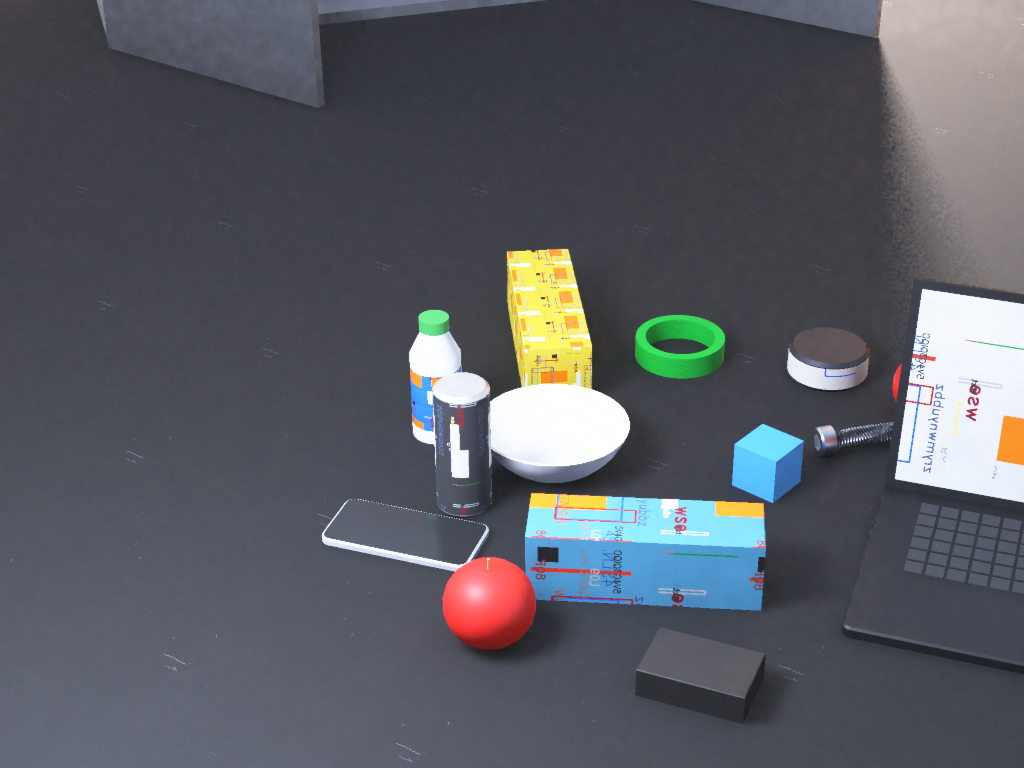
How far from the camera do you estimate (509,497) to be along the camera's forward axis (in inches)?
67.75

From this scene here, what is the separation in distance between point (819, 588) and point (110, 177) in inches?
47.48

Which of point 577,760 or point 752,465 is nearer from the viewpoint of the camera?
point 577,760

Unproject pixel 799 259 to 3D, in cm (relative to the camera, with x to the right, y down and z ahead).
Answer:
(34.6, -15.0, 214.1)

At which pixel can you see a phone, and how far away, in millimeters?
(405,534), 1657 millimeters

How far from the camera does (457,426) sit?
1635mm

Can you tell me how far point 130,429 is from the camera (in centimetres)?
183.2

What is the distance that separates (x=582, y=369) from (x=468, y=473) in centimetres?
23.3

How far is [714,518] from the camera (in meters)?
1.568

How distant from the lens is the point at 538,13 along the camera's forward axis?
2.891 metres

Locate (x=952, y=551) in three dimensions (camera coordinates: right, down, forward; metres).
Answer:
(0.401, 0.152, 1.619)

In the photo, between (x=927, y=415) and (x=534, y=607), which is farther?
(x=927, y=415)

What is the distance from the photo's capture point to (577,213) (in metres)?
2.255

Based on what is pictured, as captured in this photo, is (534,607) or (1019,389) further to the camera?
(1019,389)

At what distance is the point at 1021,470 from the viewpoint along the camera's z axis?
5.448 ft

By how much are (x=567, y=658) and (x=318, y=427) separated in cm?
44.3

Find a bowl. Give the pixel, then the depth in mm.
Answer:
(556, 431), 1805 mm

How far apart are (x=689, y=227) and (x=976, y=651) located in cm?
84.9

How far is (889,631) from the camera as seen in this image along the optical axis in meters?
1.523
